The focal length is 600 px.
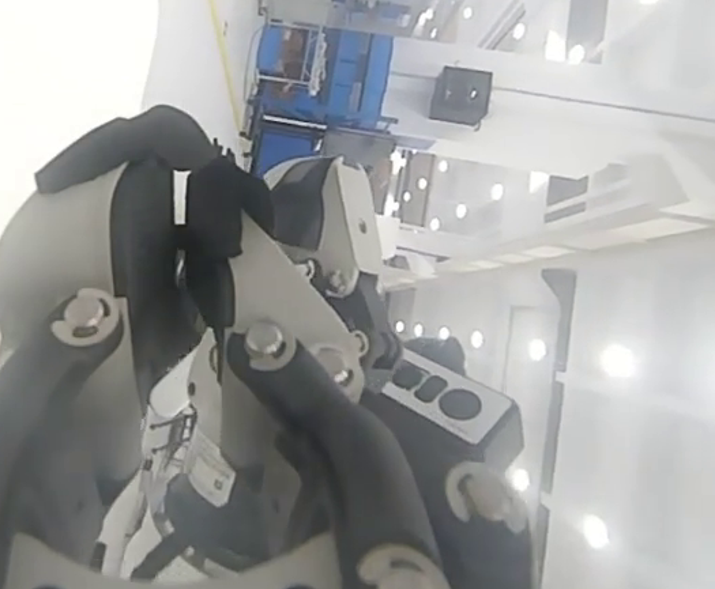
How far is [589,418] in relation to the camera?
9664 millimetres

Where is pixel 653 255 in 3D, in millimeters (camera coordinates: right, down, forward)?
(3566, -659, 9238)

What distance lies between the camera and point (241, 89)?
5.527 m

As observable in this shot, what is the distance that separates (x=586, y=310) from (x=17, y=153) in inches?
395.31

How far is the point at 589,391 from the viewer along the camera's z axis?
9.711 m

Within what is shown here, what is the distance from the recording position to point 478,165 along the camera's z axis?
8.764 meters

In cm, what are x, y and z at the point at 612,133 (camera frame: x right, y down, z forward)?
(276.6, -195.2, 786.8)

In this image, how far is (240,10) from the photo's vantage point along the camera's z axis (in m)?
4.699

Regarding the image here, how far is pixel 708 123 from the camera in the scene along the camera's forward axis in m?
7.917

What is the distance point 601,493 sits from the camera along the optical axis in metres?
9.363

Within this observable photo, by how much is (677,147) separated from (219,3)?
6.030 m

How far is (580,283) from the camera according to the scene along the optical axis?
10.024 meters

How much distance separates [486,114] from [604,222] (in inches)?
92.39

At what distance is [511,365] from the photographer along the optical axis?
1052.6 cm

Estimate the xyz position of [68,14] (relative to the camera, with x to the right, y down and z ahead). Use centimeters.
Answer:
(-22.4, -22.0, 40.9)
